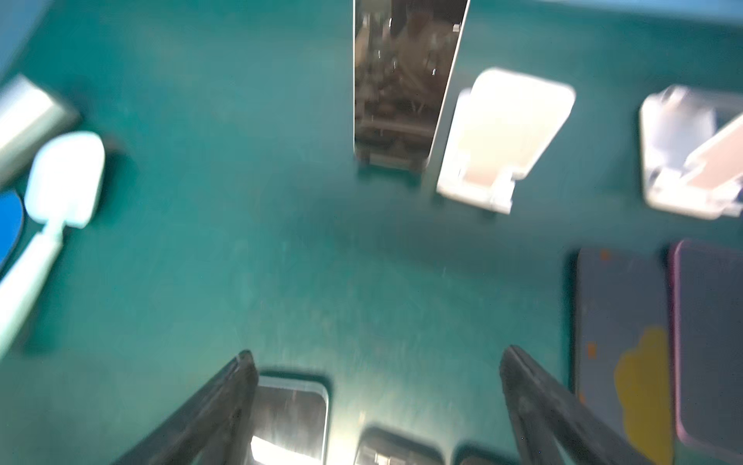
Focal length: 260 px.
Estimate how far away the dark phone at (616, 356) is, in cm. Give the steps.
Physical size ≈ 8.1 cm
Opposite edges: (572, 358), (670, 354)
Size in pixels = √((670 − 572)² + (358 − 354)²) = 98 px
Distance = focal length × physical size / size in pixels = 260 × 8.1 / 98 = 21.5 cm
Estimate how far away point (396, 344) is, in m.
0.227
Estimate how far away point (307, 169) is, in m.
0.271
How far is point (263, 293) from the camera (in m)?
0.240
